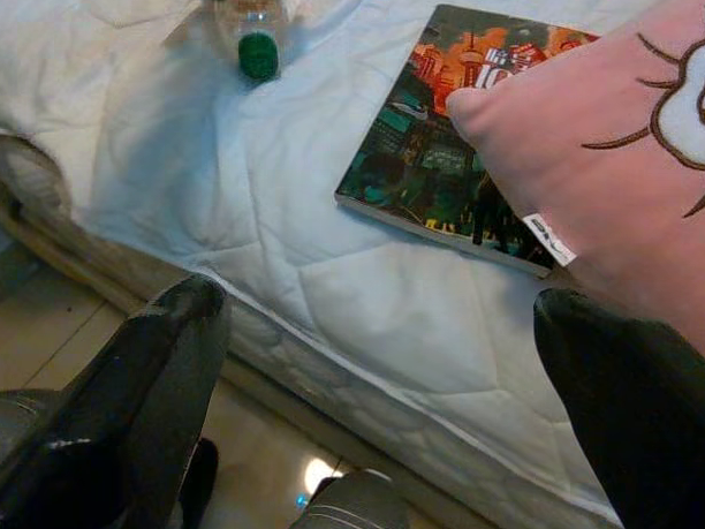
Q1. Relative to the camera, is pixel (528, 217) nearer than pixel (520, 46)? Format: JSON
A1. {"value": true}

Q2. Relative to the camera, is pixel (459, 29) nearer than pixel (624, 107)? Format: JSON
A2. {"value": false}

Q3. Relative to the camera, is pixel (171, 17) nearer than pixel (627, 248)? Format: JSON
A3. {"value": false}

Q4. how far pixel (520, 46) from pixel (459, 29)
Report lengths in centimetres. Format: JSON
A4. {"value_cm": 5.0}

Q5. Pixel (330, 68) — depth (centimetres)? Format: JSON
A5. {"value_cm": 36.7}

